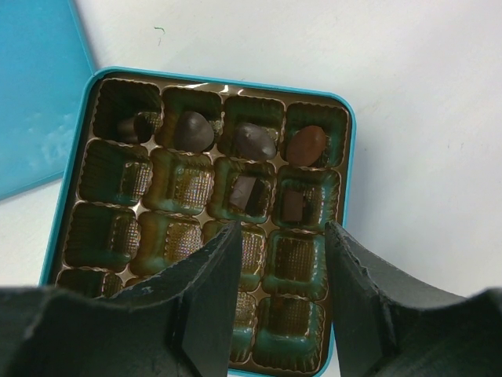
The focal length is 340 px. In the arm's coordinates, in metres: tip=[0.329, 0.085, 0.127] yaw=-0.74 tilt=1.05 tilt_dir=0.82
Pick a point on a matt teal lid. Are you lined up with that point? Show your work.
Matt teal lid: at (23, 60)
Going straight down, the gripper lands at: (280, 233)
Offset right in the picture ≈ -0.217 m
Offset up in the picture ≈ 0.144 m
Picture right, in the arm's axes = (cos(yaw), sin(yaw)) = (cos(-0.74), sin(-0.74)) = (0.738, -0.674)
Picture up, in the arm's axes = (-sin(yaw), cos(yaw)) = (0.674, 0.738)
Move = offset right × picture right + offset up × picture up = -0.217 × (0.738, -0.674) + 0.144 × (0.674, 0.738) = (-0.063, 0.253) m
Target = tip + move = (0.329, 0.085) + (-0.063, 0.253) = (0.266, 0.338) m
Length of the move = √((-0.063)² + 0.253²) = 0.261 m
Lined up (within 0.02 m)? 0.261 ≥ 0.02, so no
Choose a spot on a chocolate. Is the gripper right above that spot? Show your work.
Chocolate: at (307, 143)
Going straight down, the gripper lands at: (280, 233)
Offset right in the picture ≈ 0.018 m
Offset up in the picture ≈ 0.061 m
Picture right, in the arm's axes = (cos(yaw), sin(yaw)) = (cos(-0.74), sin(-0.74)) = (0.738, -0.674)
Picture up, in the arm's axes = (-sin(yaw), cos(yaw)) = (0.674, 0.738)
Move = offset right × picture right + offset up × picture up = 0.018 × (0.738, -0.674) + 0.061 × (0.674, 0.738) = (0.054, 0.033) m
Target = tip + move = (0.329, 0.085) + (0.054, 0.033) = (0.383, 0.118) m
Length of the move = √(0.054² + 0.033²) = 0.063 m
Lined up (within 0.02 m)? 0.063 ≥ 0.02, so no
